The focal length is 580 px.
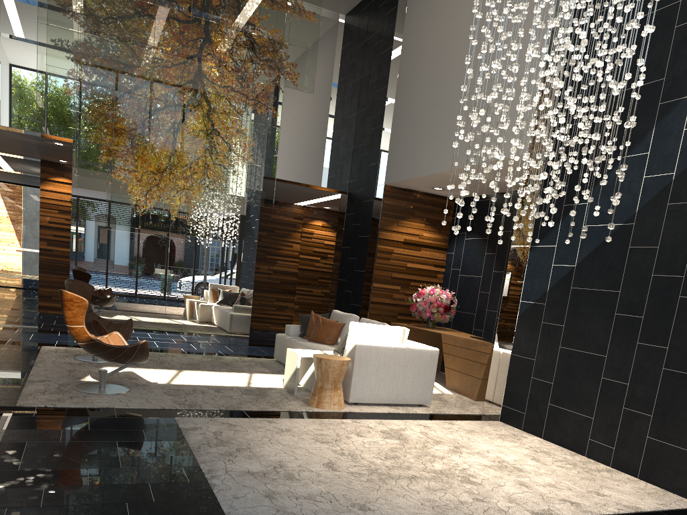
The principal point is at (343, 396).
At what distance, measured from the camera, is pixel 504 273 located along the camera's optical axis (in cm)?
821

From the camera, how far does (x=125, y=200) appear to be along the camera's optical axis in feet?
25.9

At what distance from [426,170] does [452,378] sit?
9.24ft

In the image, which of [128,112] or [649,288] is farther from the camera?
[128,112]

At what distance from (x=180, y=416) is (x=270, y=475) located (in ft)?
5.09

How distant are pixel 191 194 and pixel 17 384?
159 inches

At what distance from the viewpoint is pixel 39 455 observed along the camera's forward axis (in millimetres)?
3622

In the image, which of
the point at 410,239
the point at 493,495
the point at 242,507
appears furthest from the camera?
the point at 410,239

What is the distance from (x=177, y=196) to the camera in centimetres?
813

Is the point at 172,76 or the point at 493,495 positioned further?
the point at 172,76

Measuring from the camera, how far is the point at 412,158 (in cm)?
811

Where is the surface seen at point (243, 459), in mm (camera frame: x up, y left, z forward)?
(-436, 691, 3987)

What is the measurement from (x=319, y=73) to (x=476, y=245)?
385 cm

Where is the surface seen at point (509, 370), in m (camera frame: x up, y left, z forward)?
(0.28, -1.76, 6.14)

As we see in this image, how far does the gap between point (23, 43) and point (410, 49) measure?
529 cm

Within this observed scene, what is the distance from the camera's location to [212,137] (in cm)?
813

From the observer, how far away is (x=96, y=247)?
870 centimetres

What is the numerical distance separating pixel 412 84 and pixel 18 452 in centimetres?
723

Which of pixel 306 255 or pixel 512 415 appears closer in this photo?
pixel 512 415

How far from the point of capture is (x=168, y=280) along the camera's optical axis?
9.21 metres

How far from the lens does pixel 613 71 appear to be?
16.5 ft

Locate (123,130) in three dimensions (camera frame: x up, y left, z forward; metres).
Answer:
(3.53, 2.93, 7.68)

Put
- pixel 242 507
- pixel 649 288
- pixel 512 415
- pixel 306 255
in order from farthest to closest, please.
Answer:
pixel 306 255
pixel 512 415
pixel 649 288
pixel 242 507
